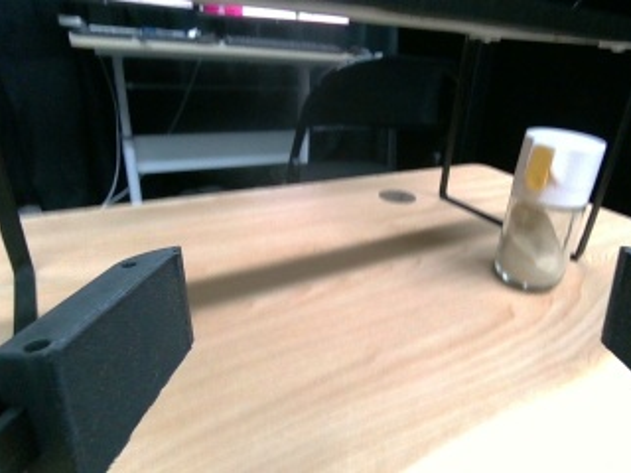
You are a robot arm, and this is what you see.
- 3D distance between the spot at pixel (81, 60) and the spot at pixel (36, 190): 0.61 m
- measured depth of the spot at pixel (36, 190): 1.96 m
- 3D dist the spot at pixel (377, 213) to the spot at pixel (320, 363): 0.20 m
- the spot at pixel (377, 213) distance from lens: 0.38 m
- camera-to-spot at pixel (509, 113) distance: 1.38 m
